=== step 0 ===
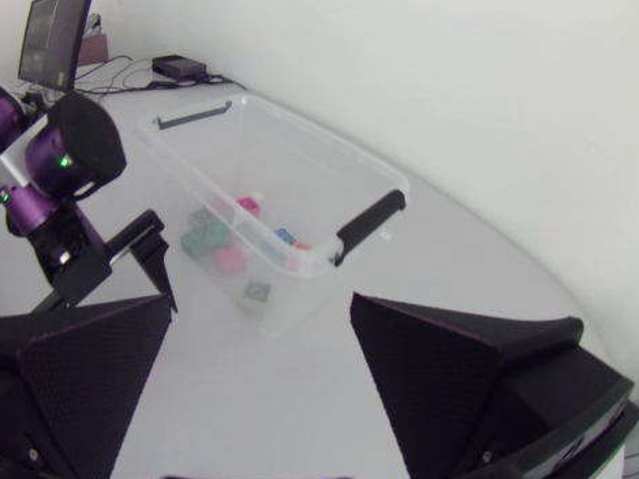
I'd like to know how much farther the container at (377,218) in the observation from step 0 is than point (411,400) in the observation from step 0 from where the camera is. 19.1 cm
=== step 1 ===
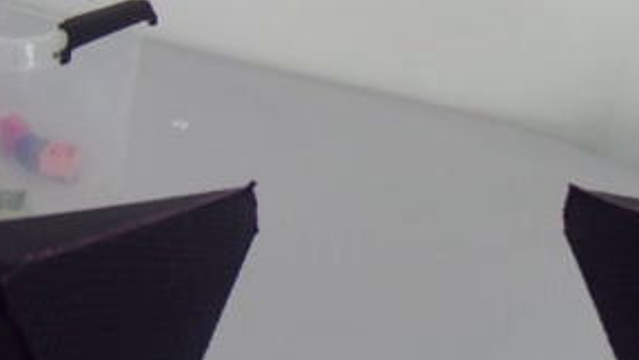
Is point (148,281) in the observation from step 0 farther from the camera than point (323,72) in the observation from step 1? No
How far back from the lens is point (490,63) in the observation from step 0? 49.5 cm
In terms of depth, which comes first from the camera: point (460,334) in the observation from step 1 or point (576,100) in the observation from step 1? Point (460,334) in the observation from step 1
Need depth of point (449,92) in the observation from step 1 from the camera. 79.3 cm
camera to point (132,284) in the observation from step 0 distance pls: 34.4 cm
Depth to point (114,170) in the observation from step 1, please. 43.8 cm
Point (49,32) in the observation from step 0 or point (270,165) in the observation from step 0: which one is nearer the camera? Point (270,165) in the observation from step 0
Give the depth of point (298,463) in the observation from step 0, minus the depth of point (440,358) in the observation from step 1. -8.9 cm
